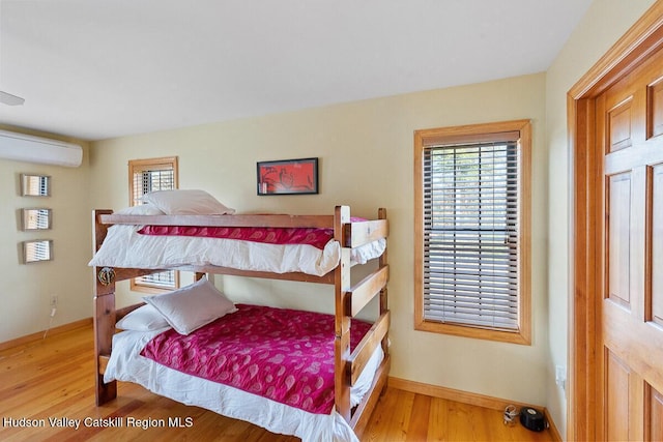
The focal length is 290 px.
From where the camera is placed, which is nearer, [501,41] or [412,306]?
[501,41]

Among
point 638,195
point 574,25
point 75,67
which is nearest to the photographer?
point 638,195

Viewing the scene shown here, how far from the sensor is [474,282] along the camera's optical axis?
81.4 inches

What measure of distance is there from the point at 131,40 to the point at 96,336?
6.39 feet

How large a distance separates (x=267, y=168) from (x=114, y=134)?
78.9 inches

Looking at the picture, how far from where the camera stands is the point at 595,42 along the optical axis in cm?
125

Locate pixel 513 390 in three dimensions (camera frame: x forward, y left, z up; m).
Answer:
(1.98, -1.24, -1.16)

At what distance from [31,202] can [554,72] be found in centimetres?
480

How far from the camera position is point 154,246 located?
1.78 metres

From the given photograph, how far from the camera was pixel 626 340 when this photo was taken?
1.19m

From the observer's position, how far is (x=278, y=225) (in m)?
1.53

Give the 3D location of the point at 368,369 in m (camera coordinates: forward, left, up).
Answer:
(1.76, -0.22, -0.90)

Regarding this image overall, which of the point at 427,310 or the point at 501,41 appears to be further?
the point at 427,310

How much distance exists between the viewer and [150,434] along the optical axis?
178cm

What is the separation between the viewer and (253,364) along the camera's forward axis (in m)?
1.59

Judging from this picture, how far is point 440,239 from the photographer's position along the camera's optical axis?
215 cm

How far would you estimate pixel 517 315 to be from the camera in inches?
77.7

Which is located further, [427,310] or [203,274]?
[203,274]

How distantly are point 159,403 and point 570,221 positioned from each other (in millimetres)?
2848

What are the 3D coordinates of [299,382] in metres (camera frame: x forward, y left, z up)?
(1.47, 0.16, -0.82)

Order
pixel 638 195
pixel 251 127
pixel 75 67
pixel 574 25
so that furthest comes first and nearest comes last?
1. pixel 251 127
2. pixel 75 67
3. pixel 574 25
4. pixel 638 195

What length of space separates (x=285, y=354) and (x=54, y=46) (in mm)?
2093

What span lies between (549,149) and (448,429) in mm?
1867
